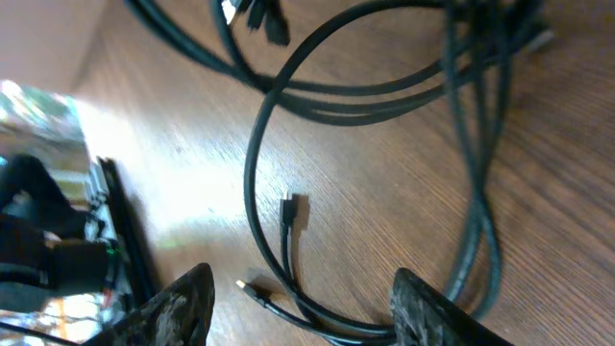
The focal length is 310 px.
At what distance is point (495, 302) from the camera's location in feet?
0.540

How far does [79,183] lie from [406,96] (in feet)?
8.919

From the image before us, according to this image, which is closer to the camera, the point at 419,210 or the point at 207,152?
the point at 419,210

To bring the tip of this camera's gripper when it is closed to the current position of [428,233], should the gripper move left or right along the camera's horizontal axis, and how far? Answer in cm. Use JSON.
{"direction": "right", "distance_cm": 7.6}

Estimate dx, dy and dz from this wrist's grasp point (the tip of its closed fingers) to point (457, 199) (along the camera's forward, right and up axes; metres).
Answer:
(0.089, 0.091, 0.018)

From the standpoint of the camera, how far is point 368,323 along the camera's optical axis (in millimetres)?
205

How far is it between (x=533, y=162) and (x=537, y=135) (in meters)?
0.015

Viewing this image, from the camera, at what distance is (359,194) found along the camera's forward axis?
0.224 m

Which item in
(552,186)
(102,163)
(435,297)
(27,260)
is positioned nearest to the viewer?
(435,297)

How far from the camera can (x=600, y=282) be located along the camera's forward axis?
142mm

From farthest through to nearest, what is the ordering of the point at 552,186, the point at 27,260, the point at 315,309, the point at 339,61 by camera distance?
the point at 27,260 → the point at 339,61 → the point at 315,309 → the point at 552,186

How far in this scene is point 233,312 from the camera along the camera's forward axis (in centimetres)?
28.5

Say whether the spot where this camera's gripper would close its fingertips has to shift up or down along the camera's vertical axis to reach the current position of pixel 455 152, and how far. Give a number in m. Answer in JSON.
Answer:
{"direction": "up", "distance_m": 0.047}

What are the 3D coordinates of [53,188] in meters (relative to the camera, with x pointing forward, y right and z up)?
(1.559, -1.270, -0.087)

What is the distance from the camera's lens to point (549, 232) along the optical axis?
6.12 inches

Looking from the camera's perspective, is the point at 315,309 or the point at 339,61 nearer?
the point at 315,309

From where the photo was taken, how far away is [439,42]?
0.677ft

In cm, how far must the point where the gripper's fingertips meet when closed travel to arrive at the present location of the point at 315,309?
14.7

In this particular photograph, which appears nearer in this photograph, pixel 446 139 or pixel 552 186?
pixel 552 186

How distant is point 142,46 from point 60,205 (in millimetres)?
1421

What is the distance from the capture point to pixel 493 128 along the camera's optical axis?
17.8cm

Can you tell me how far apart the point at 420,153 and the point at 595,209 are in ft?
0.292

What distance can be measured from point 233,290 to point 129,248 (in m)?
0.201

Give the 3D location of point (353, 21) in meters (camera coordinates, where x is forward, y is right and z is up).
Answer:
(0.251, 0.039, 0.121)

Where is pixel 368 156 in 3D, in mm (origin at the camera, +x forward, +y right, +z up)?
(225, 46, 11)

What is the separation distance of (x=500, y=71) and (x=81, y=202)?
7.423 ft

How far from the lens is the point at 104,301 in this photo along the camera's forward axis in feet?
1.242
